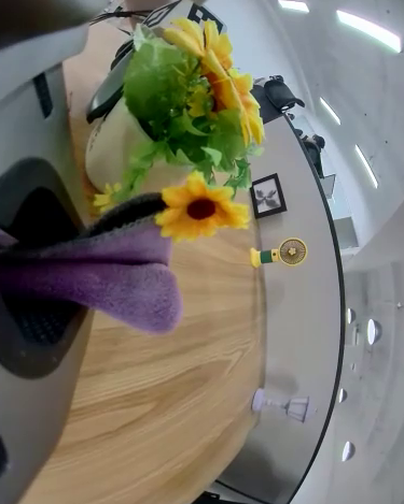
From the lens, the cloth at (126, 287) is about 68 millimetres away.
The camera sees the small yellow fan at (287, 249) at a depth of 430 millimetres.
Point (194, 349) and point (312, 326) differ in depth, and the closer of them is point (194, 349).
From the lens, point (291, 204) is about 542 millimetres away.
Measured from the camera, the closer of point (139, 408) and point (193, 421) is point (139, 408).
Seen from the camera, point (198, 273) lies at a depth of 252 millimetres.
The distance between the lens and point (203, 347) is 229 millimetres.
